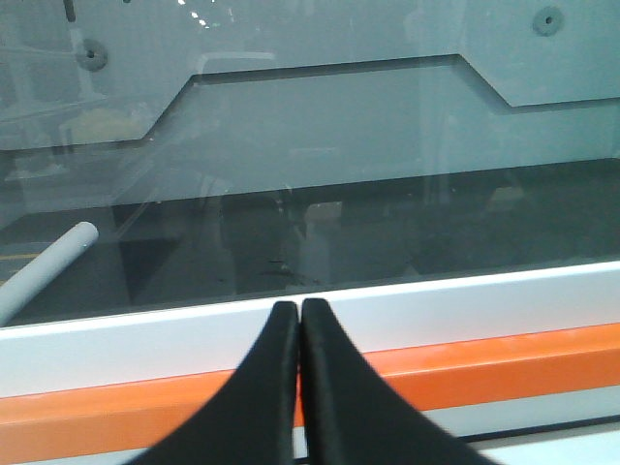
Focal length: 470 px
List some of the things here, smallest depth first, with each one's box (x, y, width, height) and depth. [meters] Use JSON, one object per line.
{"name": "white cylindrical tube", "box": [0, 222, 99, 105], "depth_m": 0.515}
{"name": "clear glass panel", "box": [0, 0, 620, 325], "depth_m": 0.937}

